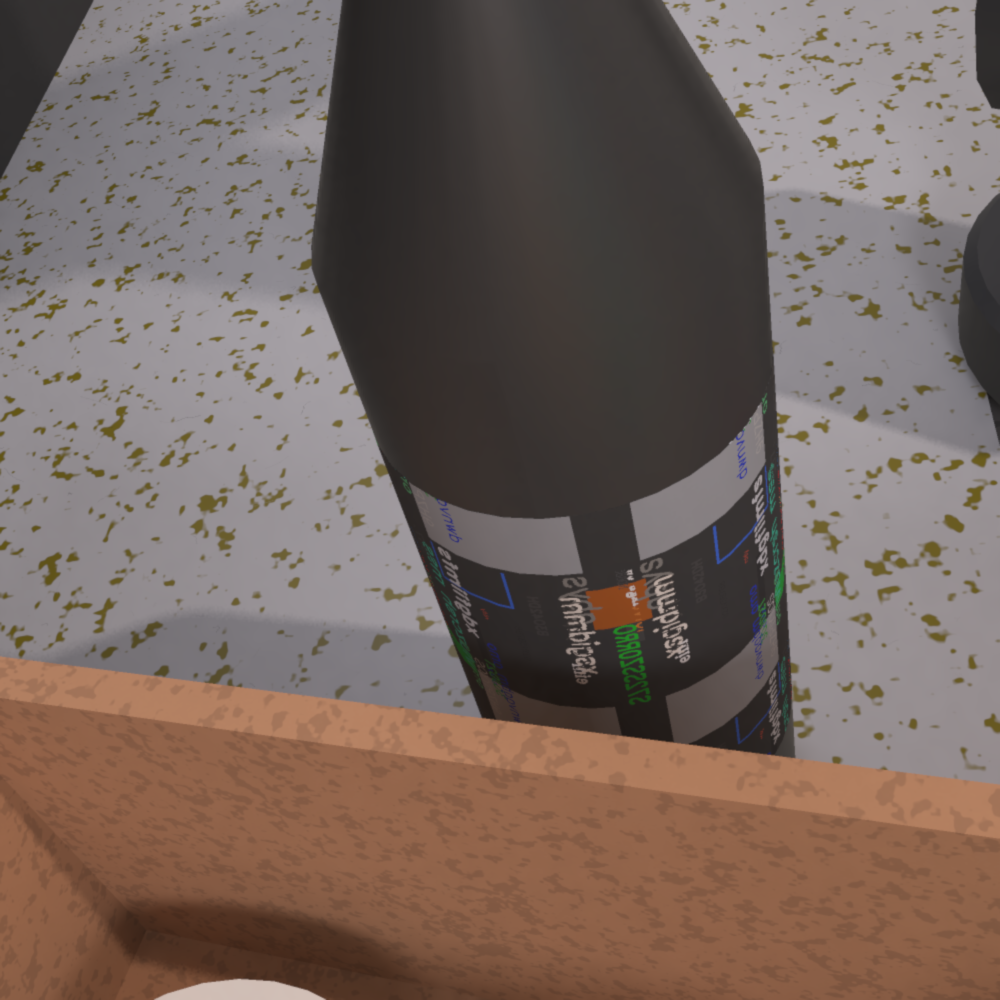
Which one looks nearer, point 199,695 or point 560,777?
point 560,777

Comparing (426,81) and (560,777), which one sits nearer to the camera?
(426,81)

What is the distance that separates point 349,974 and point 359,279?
0.656 ft

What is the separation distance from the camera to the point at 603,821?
22.1cm

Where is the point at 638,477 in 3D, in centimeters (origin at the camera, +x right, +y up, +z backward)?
(2.3, 0.4, -20.8)

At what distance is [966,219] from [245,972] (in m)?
0.36

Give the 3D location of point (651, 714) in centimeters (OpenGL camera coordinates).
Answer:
(3.1, -4.3, -25.6)

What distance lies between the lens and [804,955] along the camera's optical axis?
0.793 feet

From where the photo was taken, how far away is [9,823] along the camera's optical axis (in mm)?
285

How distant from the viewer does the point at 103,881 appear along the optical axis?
1.046 feet

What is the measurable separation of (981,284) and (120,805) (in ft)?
0.97

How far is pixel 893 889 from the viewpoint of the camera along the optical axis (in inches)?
8.35

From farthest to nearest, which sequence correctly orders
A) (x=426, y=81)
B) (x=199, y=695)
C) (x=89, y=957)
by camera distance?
1. (x=89, y=957)
2. (x=199, y=695)
3. (x=426, y=81)

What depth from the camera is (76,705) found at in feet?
0.80

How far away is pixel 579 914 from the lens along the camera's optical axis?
0.837ft

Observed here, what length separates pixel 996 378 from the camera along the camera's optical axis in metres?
0.40

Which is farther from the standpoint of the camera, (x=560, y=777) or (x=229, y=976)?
(x=229, y=976)

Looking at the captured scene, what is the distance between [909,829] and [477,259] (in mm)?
109

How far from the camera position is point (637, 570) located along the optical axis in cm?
22.4

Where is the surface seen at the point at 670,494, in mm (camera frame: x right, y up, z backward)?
(29, 1, -213)

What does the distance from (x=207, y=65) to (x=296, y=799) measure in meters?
0.54

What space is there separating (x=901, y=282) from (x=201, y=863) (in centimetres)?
31.6

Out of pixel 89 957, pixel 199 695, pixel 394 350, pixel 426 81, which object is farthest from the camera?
pixel 89 957
